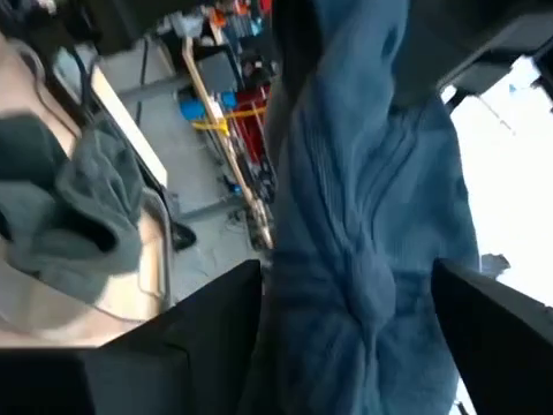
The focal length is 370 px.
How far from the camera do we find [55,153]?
310 mm

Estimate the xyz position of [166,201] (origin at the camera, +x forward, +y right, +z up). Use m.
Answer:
(0.739, -0.211, 0.012)

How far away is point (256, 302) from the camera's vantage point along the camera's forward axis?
0.10m

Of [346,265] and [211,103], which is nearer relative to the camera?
[346,265]

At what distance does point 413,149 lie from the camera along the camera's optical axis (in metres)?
0.11

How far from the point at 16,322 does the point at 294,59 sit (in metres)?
0.34

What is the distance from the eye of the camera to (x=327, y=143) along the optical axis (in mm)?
94

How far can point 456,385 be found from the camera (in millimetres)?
101

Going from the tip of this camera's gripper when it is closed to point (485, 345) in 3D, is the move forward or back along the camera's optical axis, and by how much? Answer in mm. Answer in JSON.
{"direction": "back", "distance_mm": 35}

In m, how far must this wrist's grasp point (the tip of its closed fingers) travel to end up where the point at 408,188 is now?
0.03

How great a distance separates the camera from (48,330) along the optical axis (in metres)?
0.36

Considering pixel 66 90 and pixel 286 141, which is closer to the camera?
pixel 286 141

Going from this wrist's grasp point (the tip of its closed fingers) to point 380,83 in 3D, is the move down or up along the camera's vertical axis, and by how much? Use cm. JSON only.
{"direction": "up", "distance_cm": 5.3}

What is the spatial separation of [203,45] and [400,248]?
7.458ft

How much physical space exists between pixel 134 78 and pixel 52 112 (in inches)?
111.35

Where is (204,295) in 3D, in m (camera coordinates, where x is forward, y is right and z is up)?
(0.080, -0.015, -0.019)

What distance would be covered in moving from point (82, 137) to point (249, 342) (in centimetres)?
28.6

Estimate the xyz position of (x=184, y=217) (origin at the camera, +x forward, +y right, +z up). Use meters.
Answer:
(3.197, -0.761, -0.083)

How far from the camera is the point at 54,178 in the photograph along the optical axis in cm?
29.9

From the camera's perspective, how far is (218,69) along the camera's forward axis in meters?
2.14

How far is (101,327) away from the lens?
45.6 cm

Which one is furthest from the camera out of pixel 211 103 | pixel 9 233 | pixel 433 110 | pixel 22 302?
pixel 211 103

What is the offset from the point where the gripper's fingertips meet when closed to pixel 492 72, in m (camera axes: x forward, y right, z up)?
(0.036, 0.069, 0.075)

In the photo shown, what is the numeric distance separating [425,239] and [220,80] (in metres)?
2.24

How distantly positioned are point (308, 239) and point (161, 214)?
2.171 feet

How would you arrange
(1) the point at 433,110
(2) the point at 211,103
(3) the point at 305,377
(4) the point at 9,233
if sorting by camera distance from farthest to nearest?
(2) the point at 211,103 → (4) the point at 9,233 → (1) the point at 433,110 → (3) the point at 305,377

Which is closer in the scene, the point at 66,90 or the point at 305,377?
the point at 305,377
